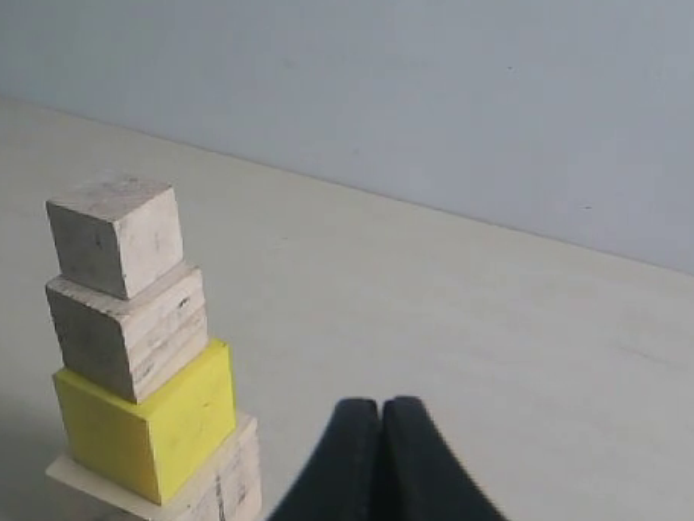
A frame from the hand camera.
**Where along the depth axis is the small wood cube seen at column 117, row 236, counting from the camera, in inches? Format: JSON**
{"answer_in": 12.3}

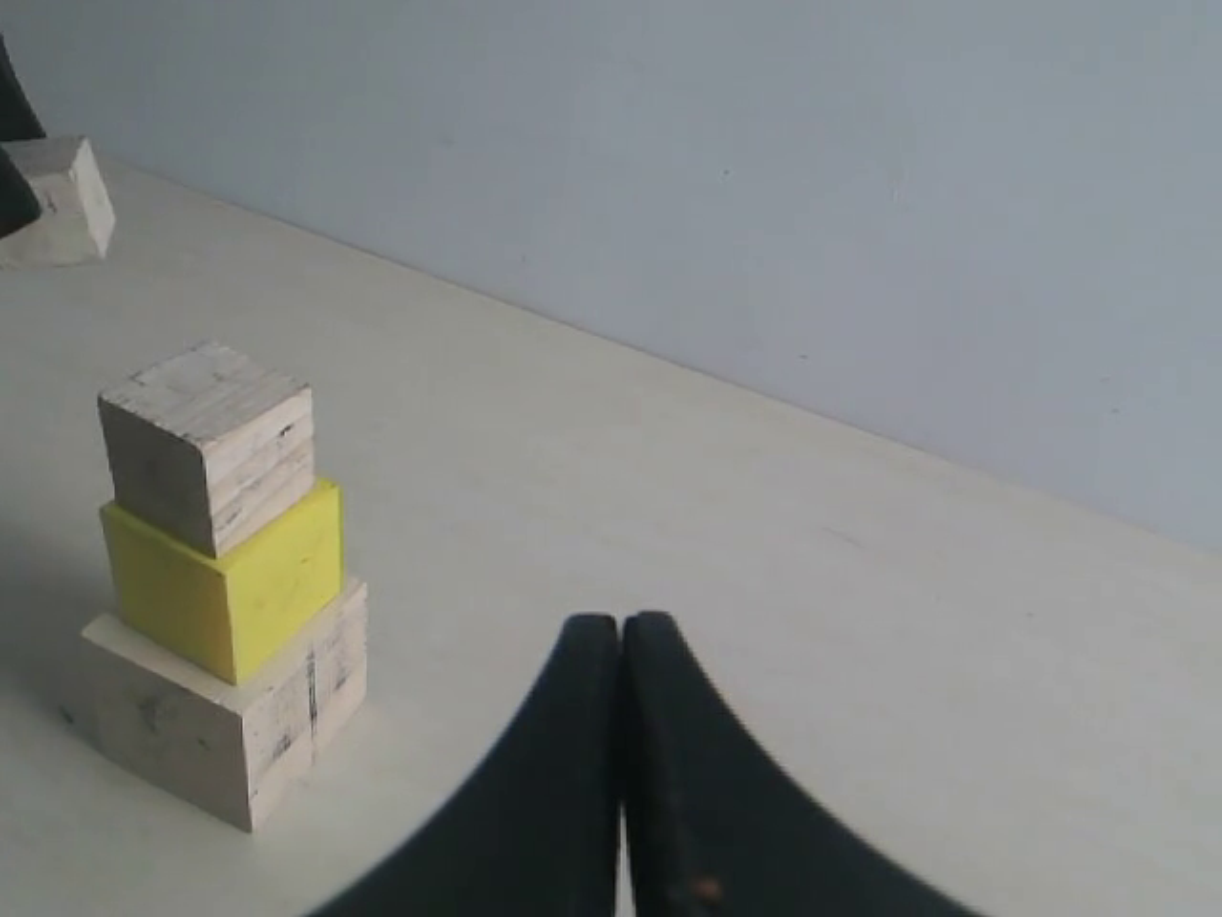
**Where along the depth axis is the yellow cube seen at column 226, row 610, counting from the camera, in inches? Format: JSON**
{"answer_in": 13.4}

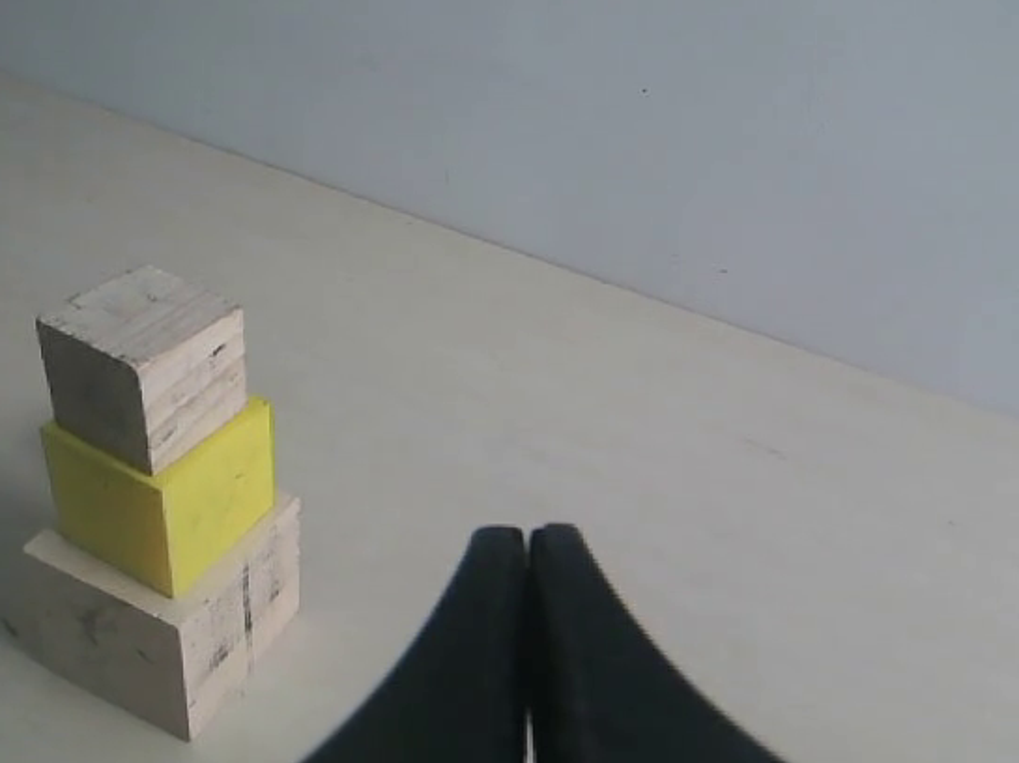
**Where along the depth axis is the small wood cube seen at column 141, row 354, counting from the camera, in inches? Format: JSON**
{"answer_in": 12.3}

